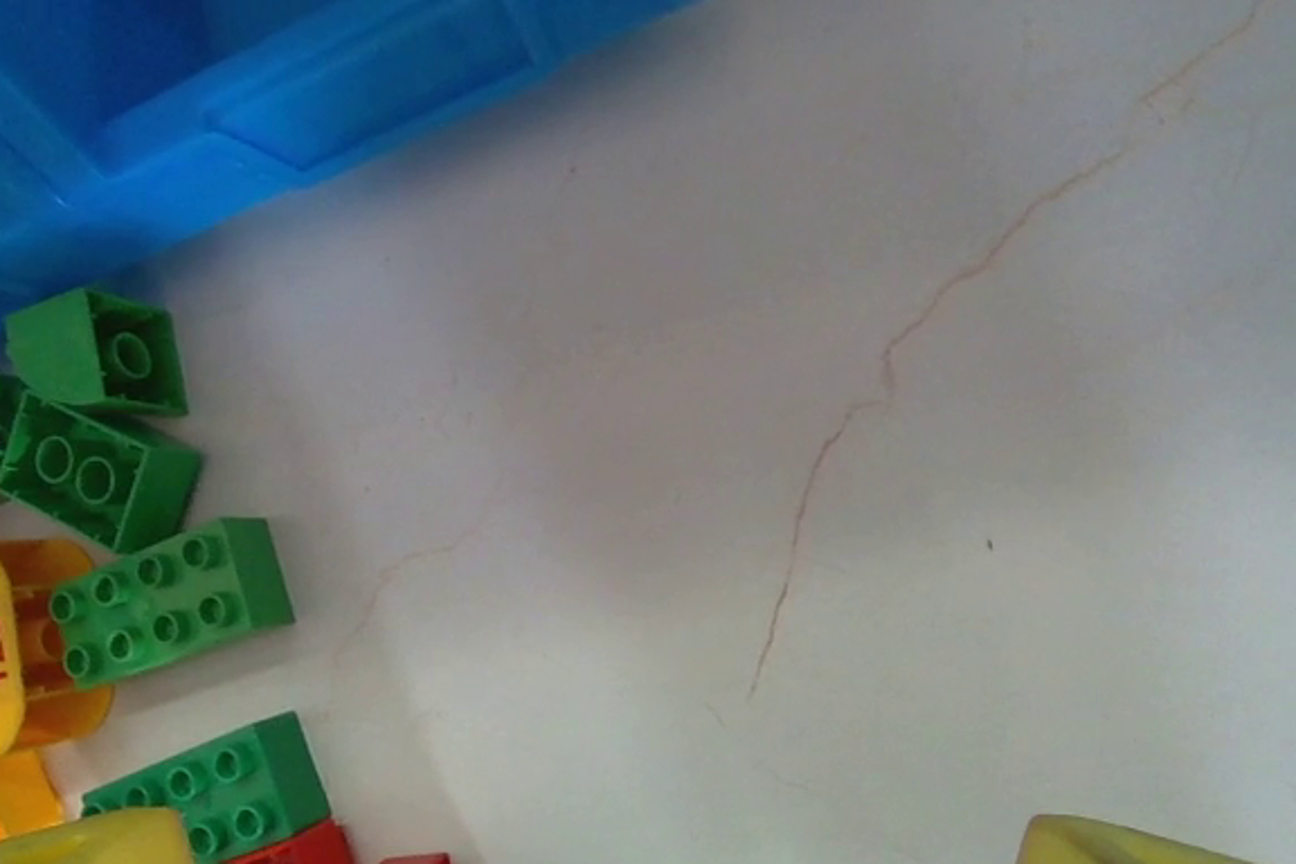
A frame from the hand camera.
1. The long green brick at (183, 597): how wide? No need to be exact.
Roughly 3 centimeters.
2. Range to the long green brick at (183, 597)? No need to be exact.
Roughly 24 centimeters.
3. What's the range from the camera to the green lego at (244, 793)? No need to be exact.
Roughly 23 centimeters.
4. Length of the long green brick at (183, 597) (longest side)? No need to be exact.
Roughly 7 centimeters.
